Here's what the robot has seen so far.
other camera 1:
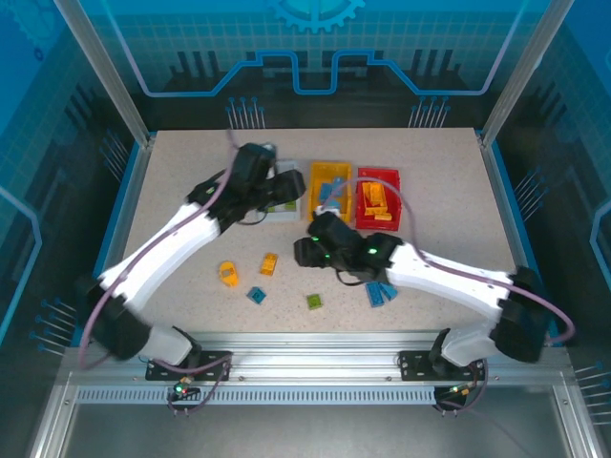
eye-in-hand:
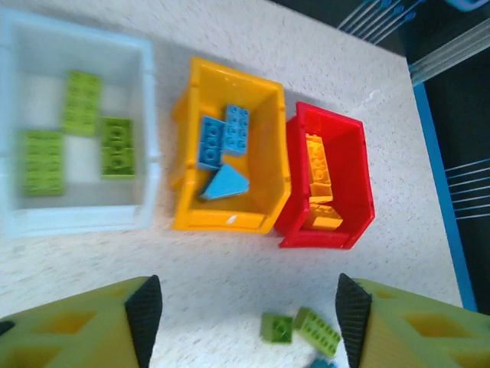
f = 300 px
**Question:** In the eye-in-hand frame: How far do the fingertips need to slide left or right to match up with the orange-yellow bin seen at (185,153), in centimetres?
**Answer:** 6.3 cm to the left, approximately.

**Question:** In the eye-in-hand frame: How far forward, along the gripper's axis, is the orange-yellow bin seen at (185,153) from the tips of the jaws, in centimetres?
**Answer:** About 20.4 cm along the axis.

